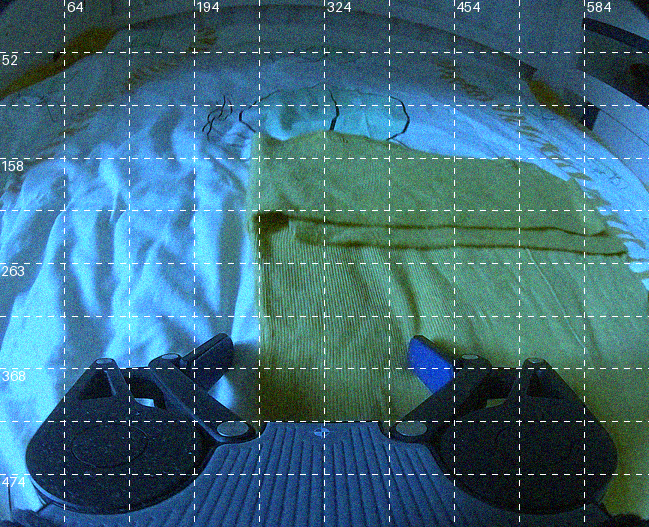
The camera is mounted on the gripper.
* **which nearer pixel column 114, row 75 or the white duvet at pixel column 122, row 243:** The white duvet at pixel column 122, row 243.
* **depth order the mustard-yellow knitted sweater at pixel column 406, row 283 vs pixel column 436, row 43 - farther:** Pixel column 436, row 43.
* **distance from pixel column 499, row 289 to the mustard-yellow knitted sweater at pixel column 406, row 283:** 6.4 cm.
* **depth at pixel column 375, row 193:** 21.7 cm.
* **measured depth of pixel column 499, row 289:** 16.8 cm.
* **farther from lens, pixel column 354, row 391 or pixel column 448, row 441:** Pixel column 354, row 391.
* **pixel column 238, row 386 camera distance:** 12.0 cm.
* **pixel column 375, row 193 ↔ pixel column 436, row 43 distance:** 111.0 cm.
